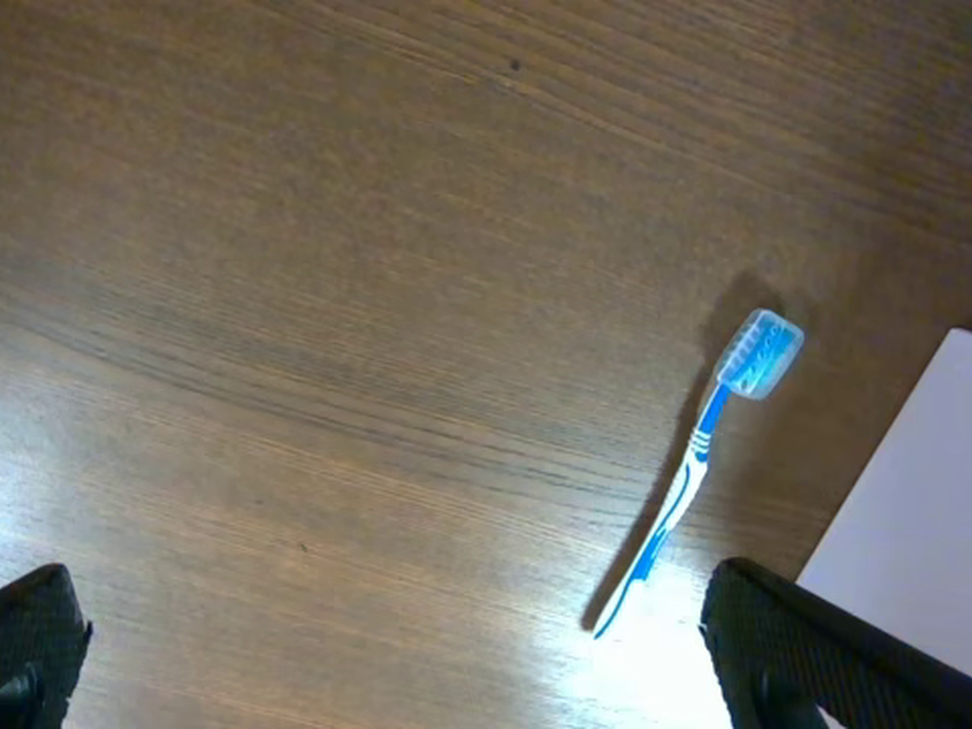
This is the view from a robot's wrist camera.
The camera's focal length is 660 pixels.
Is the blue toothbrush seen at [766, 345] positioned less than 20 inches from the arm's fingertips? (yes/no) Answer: Yes
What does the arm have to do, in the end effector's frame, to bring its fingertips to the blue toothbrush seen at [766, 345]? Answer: 6.1 inches right, 1.6 inches down, 7.1 inches forward
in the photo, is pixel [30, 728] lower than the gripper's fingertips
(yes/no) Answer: Yes
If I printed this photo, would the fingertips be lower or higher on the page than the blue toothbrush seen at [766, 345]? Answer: Lower
